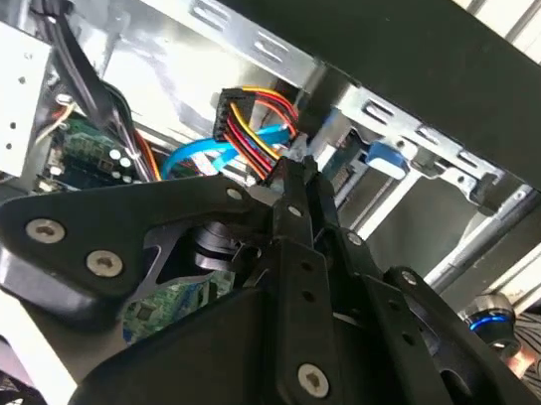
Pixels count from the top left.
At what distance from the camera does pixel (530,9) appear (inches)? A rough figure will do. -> 11
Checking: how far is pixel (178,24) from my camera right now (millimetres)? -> 287
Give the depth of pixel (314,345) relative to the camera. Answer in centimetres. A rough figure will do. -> 7
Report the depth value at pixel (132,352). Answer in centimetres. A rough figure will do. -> 6
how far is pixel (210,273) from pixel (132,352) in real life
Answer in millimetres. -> 47
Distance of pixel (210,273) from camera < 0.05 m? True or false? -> False
